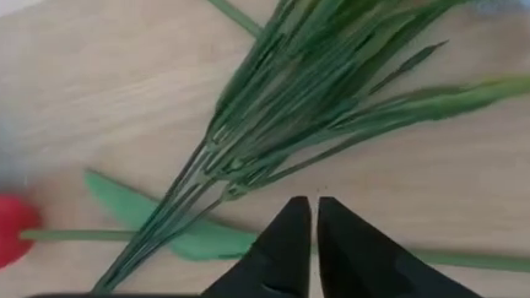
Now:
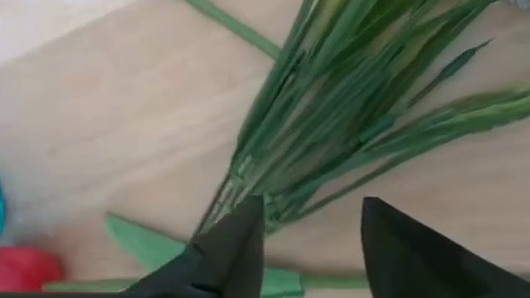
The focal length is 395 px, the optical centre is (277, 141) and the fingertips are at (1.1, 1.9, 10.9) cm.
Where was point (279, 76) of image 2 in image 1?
[258, 54]
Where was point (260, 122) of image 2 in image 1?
[237, 94]
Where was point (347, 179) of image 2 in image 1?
[312, 152]
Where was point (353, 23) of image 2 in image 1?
[327, 12]
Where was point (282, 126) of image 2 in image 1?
[256, 100]
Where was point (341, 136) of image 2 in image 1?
[309, 113]
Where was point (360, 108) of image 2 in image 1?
[327, 90]
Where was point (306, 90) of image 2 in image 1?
[281, 68]
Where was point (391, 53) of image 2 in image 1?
[359, 42]
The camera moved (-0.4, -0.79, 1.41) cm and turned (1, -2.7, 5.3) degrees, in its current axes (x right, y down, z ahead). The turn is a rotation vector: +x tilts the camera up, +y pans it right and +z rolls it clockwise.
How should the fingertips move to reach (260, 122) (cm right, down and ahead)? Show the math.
Match in image 1: (237, 94)
Lens distortion: small
With the camera's turn undone = (237, 94) rotated by (-1, 2.7, -5.3) degrees = (252, 104)
Parallax in y = 104 - 122 = -18 px
Pixels from centre = 104 - 141 = -37 px
Depth = (focal length * move down - pixels from centre * move ahead) / parallax = (395 * (-0.79) - (-37) * 1.41) / (-18) = (-312.05 - (-52.17)) / (-18) = -259.88 / (-18) = 14.4 cm
Right of the camera = (x - centre x) * depth / focal length = (260 - 277) * 14.4 / 395 = -0.6 cm
Down from the camera = (y - centre y) * depth / focal length = (122 - 141) * 14.4 / 395 = -0.7 cm
From the fingertips = (right, down, depth) - fingertips = (-0.6, -0.7, 14.4) - (1.1, 1.9, 10.9) = (-1.7, -2.6, 3.5) cm
Between the fingers? no
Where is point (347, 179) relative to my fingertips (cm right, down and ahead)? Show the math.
Match in image 1: (312, 152)
Lens distortion: small
With the camera's turn undone = (312, 152) rotated by (-1, 2.7, -5.3) degrees = (332, 155)
Parallax in y = 155 - 179 = -24 px
Pixels from centre = 155 - 141 = 14 px
Depth = (focal length * move down - pixels from centre * move ahead) / parallax = (395 * (-0.79) - 14 * 1.41) / (-24) = (-312.05 - 19.74) / (-24) = -331.79 / (-24) = 13.8 cm
Right of the camera = (x - centre x) * depth / focal length = (347 - 277) * 13.8 / 395 = 2.4 cm
Down from the camera = (y - centre y) * depth / focal length = (179 - 141) * 13.8 / 395 = 1.3 cm
From the fingertips = (right, down, depth) - fingertips = (2.4, 1.3, 13.8) - (1.1, 1.9, 10.9) = (1.3, -0.6, 2.9) cm
Between the fingers? no
